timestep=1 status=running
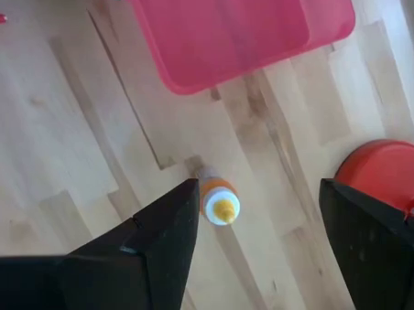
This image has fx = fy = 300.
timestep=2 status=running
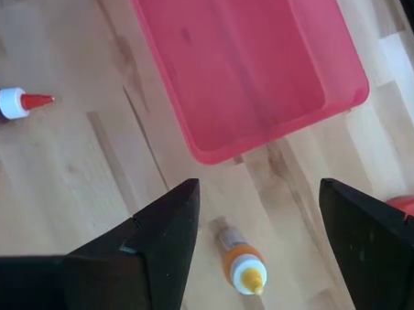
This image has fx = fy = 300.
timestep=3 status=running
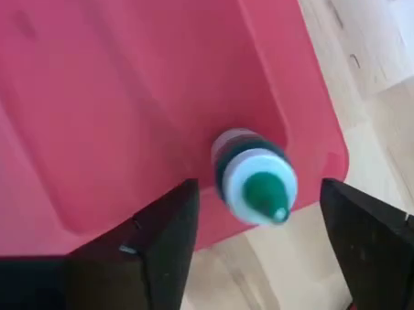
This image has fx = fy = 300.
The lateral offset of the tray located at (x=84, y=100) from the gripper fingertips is 11.1 cm to the left.
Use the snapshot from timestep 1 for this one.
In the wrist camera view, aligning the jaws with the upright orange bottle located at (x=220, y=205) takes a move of 2.4 cm to the left and 6.4 cm down.
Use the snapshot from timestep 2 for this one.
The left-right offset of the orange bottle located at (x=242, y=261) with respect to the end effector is 0.8 cm to the left.
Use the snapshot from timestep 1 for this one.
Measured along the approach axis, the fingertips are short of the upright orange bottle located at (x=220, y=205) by 9.7 cm.
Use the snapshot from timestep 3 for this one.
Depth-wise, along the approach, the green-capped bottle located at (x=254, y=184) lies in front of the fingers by 0.7 cm.
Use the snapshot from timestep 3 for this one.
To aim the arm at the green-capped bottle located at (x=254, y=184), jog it 0.5 cm to the left and 0.2 cm up.
